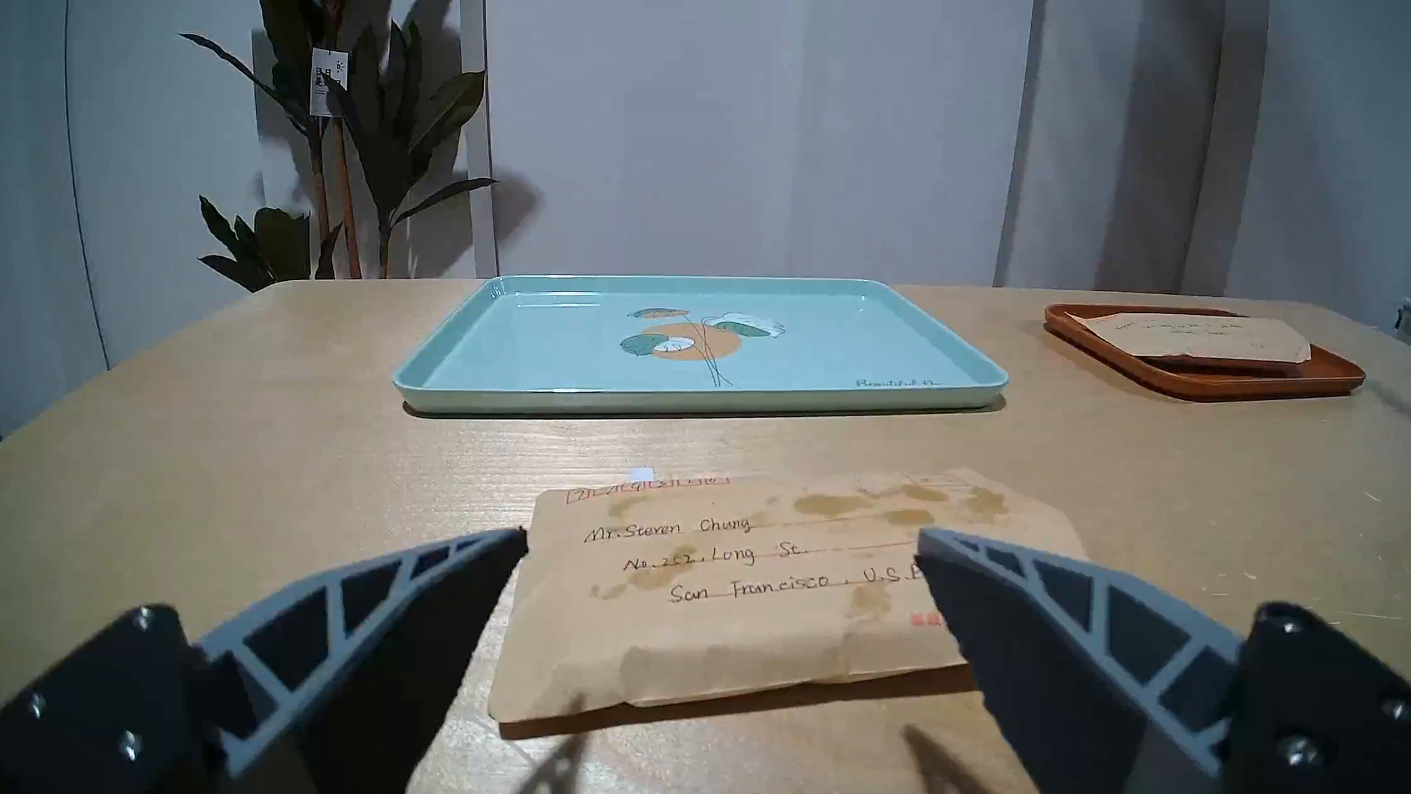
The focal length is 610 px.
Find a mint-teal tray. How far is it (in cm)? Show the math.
Position in the image: (507, 347)
Endpoints: (418, 347), (971, 344)
Size in the image = sqrt((971 - 418)^2 + (347 - 344)^2) = 553 px
Actual size ≈ 34.4 cm
Distance = focal length * actual size / size in the image = 610 * 34.4 / 553 = 37.9 cm
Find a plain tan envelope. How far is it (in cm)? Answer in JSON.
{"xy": [1198, 333], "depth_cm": 41.5}
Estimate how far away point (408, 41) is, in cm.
116.3
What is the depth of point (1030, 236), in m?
1.736
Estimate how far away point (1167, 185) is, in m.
1.723
